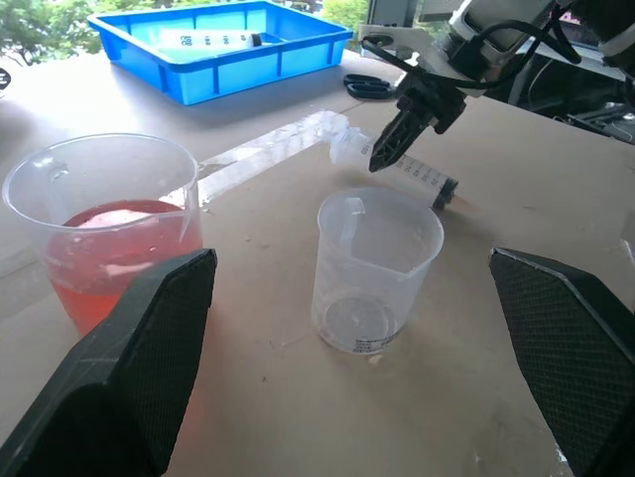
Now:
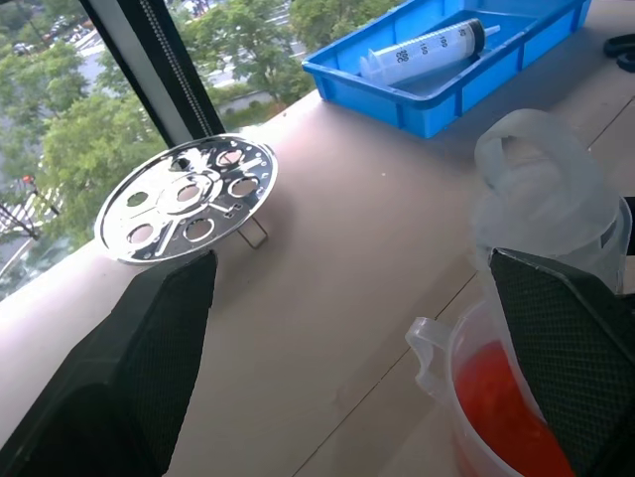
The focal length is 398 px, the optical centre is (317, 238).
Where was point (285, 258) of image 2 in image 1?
out of view
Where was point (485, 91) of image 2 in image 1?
[247, 83]
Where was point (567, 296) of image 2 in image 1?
on the gripper
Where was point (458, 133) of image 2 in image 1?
[213, 106]
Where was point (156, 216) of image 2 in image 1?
out of view
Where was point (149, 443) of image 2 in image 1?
on the gripper
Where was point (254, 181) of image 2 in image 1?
out of view
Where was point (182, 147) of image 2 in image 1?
out of view
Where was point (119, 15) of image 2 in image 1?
out of view
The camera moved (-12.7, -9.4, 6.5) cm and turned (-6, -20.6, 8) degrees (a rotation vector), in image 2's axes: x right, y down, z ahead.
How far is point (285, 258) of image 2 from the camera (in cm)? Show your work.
In image 1: out of view, so can't triangulate
Estimated depth ≈ 35.7 cm
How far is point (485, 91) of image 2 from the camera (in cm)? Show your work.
In image 1: (247, 83)
Lens distortion: small
Without the rotation = (247, 83) rotated by (6, 20.6, -8) degrees = (366, 36)
Disparity in x = 366 - 485 = -119 px
Pixels from centre = 366 - 317 = 49 px
Depth = (focal length × move right - pixels from centre × move ahead) / disparity = (398 × (-12.7) - 49 × 6.5) / (-119) = (-5054.6 - 318.5) / (-119) = -5373.1 / (-119) = 45.2 cm
